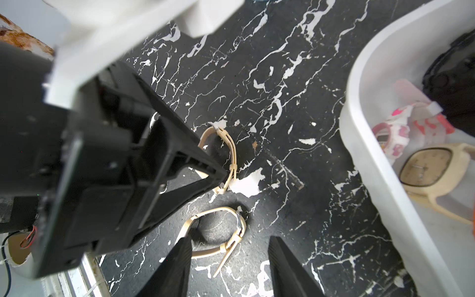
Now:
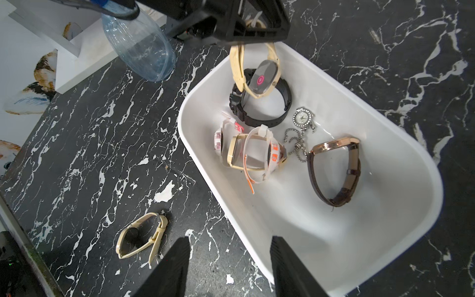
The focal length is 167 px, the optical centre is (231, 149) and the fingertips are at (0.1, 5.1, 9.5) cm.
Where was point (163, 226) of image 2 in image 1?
[242, 234]
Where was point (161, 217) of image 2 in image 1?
[241, 220]
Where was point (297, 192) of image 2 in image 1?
out of view
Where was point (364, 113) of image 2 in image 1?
out of view
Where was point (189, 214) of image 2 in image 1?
[284, 230]
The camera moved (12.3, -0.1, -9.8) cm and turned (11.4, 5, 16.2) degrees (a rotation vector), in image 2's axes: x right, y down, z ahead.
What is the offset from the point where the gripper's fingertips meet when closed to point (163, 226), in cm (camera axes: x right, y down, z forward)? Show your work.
In image 1: (242, 234)
Lens distortion: small
Corrected for the turn = (242, 234) rotated by (-11.4, -5, -16.2) degrees = (259, 274)
Disparity in x = 259 − 163 = 96 px
Pixels from centre = 259 − 231 = 28 px
Depth = (focal length × move right − pixels from centre × move ahead) / disparity = (167 × 12.3 − 28 × (-9.8)) / 96 = (2054.1 − (-274.4)) / 96 = 2328.5 / 96 = 24.3 cm
Right of the camera ≈ -9.9 cm
Down from the camera ≈ 10.4 cm
From the fingertips = (right, down, depth) − fingertips = (-9.9, 10.4, 24.3) − (0.1, 5.1, 9.5) = (-10.0, 5.3, 14.8) cm
Between the fingers? no
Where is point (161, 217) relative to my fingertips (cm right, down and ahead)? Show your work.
In image 1: (241, 220)
Lens distortion: small
Corrected for the turn = (241, 220) rotated by (-11.4, -5, -16.2) degrees = (253, 258)
Disparity in x = 253 − 161 = 92 px
Pixels from centre = 253 − 231 = 22 px
Depth = (focal length × move right − pixels from centre × move ahead) / disparity = (167 × 12.3 − 22 × (-9.8)) / 92 = (2054.1 − (-215.6)) / 92 = 2269.7 / 92 = 24.7 cm
Right of the camera ≈ -10.4 cm
Down from the camera ≈ 9.4 cm
From the fingertips = (right, down, depth) − fingertips = (-10.4, 9.4, 24.7) − (0.1, 5.1, 9.5) = (-10.5, 4.3, 15.2) cm
Between the fingers? no
